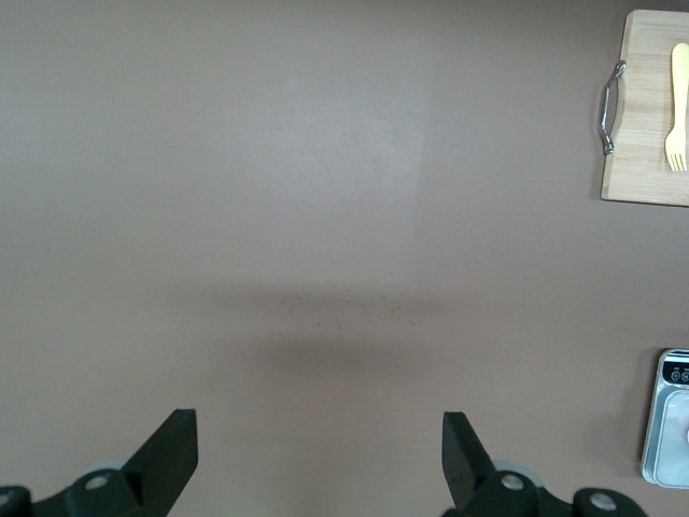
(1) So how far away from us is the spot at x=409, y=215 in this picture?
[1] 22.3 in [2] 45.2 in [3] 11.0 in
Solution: [1] 22.3 in
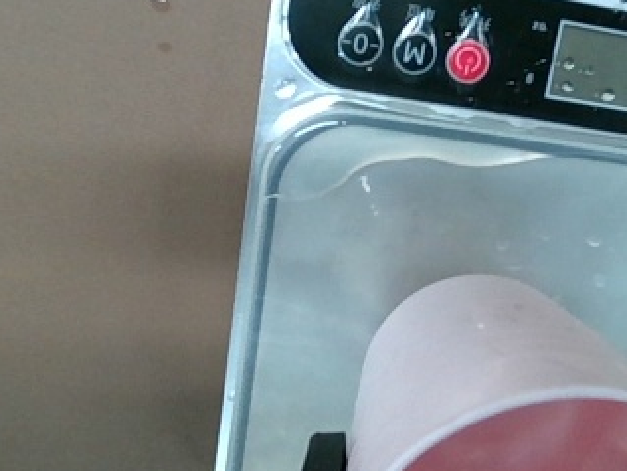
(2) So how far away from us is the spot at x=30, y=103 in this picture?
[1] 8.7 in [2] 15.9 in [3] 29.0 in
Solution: [1] 8.7 in
